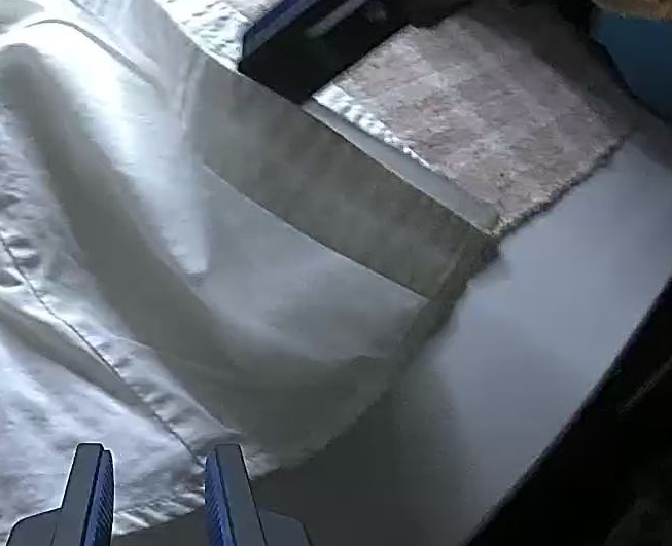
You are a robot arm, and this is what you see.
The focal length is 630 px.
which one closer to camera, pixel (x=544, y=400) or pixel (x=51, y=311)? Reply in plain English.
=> That would be pixel (x=51, y=311).
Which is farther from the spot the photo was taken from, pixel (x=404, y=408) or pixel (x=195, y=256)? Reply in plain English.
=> Pixel (x=404, y=408) is further away.
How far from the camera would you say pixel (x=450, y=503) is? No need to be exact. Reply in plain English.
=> That's 21cm.
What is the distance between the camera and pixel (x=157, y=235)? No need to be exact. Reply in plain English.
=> Maybe 16cm.
